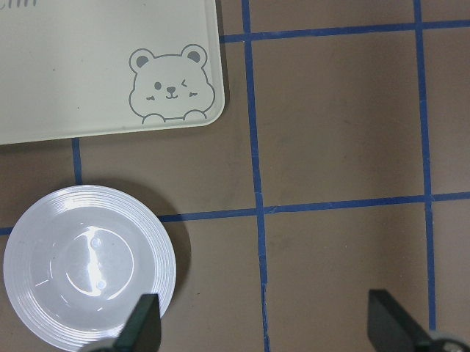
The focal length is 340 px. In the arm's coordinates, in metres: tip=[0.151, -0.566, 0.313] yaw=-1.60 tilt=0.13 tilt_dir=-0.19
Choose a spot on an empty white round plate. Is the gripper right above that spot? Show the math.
Empty white round plate: pixel (88, 268)
Where the gripper would land: (241, 221)
Gap right in the image: about -0.212 m
Gap up in the image: about -0.059 m
Image right, in the arm's axes = (cos(yaw), sin(yaw)) = (cos(-1.60), sin(-1.60)) = (-0.029, -1.000)
Image up, in the arm's axes = (-sin(yaw), cos(yaw)) = (1.000, -0.029)
Move = gap right * image right + gap up * image up = -0.212 * (-0.029, -1.000) + (-0.059) * (1.000, -0.029) = (-0.053, 0.214) m
New position = tip + move = (0.151, -0.566) + (-0.053, 0.214) = (0.098, -0.352) m
Distance to move = sqrt((-0.053)^2 + 0.214^2) = 0.220 m
Lined up (within 0.02 m)? 0.220 >= 0.02, so no
